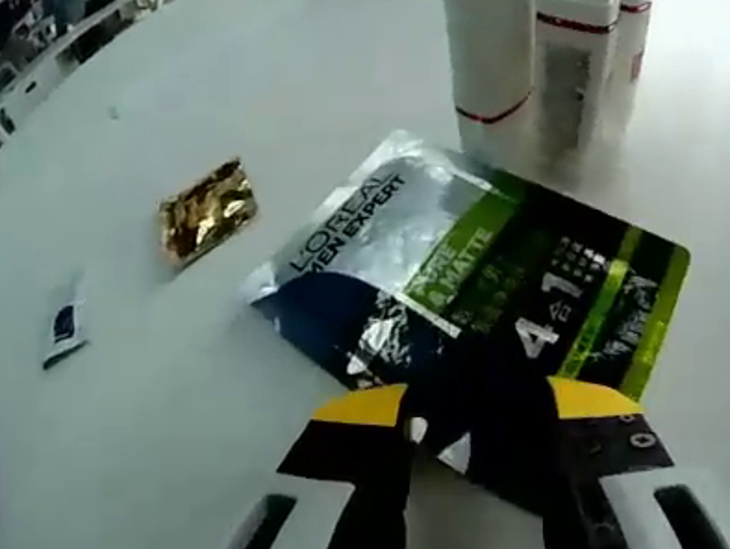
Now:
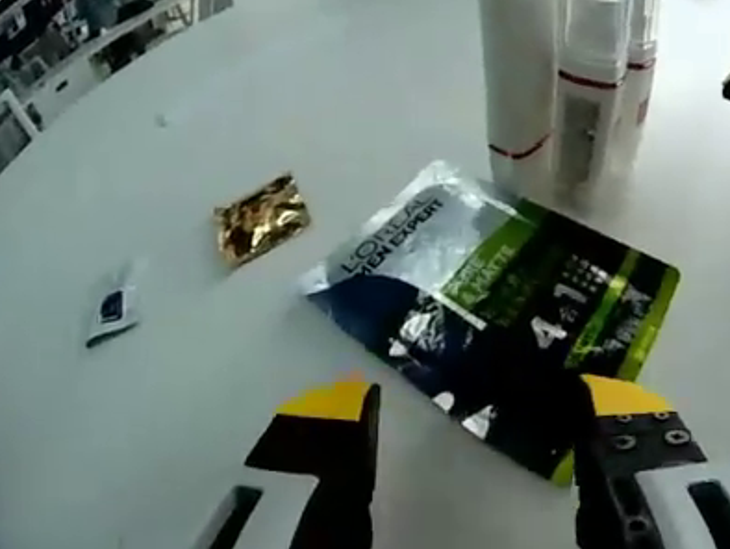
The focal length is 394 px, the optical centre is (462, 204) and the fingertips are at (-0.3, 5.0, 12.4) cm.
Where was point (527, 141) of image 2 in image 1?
[501, 103]
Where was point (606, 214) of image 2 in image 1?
[597, 184]
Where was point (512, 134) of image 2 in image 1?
[483, 94]
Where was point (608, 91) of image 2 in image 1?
[600, 36]
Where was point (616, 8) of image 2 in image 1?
out of view
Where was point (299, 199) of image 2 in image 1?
[246, 186]
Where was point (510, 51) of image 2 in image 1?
out of view
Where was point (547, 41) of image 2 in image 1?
out of view
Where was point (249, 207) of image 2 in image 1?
[194, 198]
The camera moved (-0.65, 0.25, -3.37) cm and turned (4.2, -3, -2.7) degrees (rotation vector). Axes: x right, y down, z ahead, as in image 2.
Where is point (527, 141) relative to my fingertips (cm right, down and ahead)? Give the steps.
Same point in image 1: (501, 103)
Lens distortion: small
Without the rotation = (501, 103) rotated by (-4.2, 3, 2.7) degrees = (525, 135)
Disparity in y = 135 − 141 = -6 px, too small to triangulate
Estimated depth ≈ 19.5 cm
Right of the camera = (x − centre x) × depth / focal length = (527 − 462) × 19.5 / 394 = 3.2 cm
Down from the camera = (y − centre y) × depth / focal length = (141 − 204) × 19.5 / 394 = -3.1 cm
From the fingertips = (right, down, depth) − fingertips = (3.2, -3.1, 19.5) − (-0.3, 5.0, 12.4) = (3.5, -8.1, 7.1) cm
Would closing now pinch that exact spot? no
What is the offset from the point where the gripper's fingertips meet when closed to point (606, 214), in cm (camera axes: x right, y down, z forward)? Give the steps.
Same point in image 1: (597, 184)
Lens distortion: too large to triangulate
Estimated depth ≈ 21.2 cm
Right of the camera ≈ 8.2 cm
Down from the camera ≈ 0.6 cm
From the fingertips = (right, down, depth) − fingertips = (8.2, 0.6, 21.2) − (-0.3, 5.0, 12.4) = (8.5, -4.4, 8.8) cm
Would closing now pinch that exact spot? no
